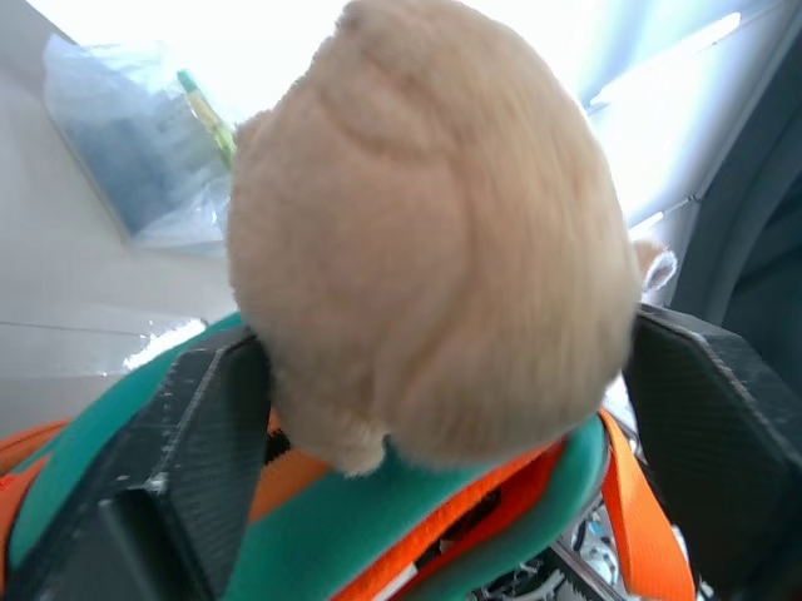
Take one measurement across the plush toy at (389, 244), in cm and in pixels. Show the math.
Physical size ~ 6.6 cm
Edge pixels: (237, 301), (607, 165)
Apparent size = sqrt((607 - 237)**2 + (301 - 165)**2) = 394 px
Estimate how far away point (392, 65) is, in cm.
7.4
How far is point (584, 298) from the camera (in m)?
0.071
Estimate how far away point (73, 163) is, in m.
0.456
